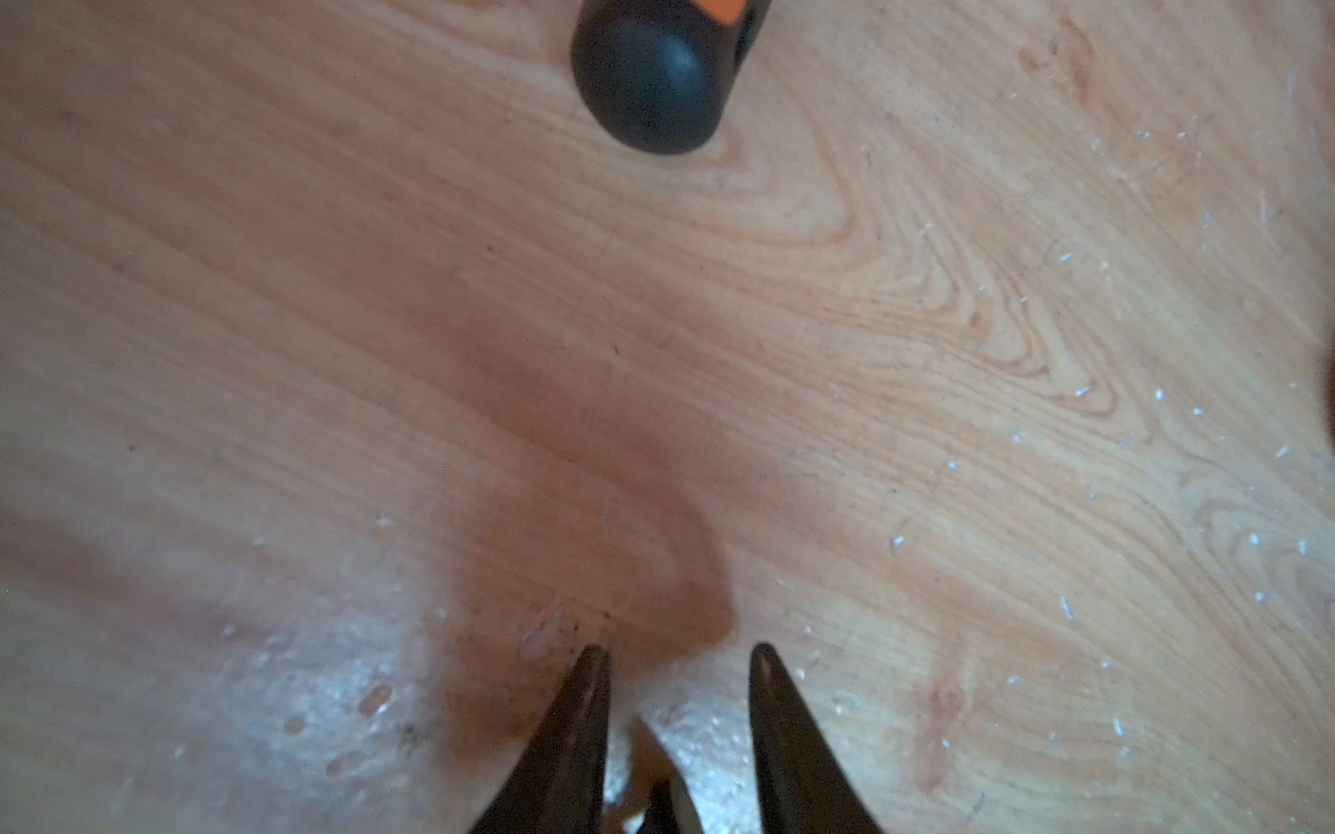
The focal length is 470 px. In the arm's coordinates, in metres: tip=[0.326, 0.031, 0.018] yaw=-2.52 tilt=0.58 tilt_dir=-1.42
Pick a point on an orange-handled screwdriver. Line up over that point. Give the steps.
Orange-handled screwdriver: pixel (651, 78)
Spot straight below the gripper: (671, 661)
Offset right in the image ~ -0.010 m
Offset up in the image ~ 0.099 m
Image right, in the arm's axes = (cos(yaw), sin(yaw)) = (cos(-2.52), sin(-2.52)) = (-0.813, -0.582)
Image up, in the arm's axes = (-sin(yaw), cos(yaw)) = (0.582, -0.813)
Move = offset right * image right + offset up * image up = -0.010 * (-0.813, -0.582) + 0.099 * (0.582, -0.813) = (0.066, -0.075) m
New position = tip + move = (0.326, 0.031) + (0.066, -0.075) = (0.392, -0.044) m
Length of the move = sqrt(0.066**2 + (-0.075)**2) = 0.100 m
Already lined up (within 0.02 m)? 0.100 >= 0.02, so no
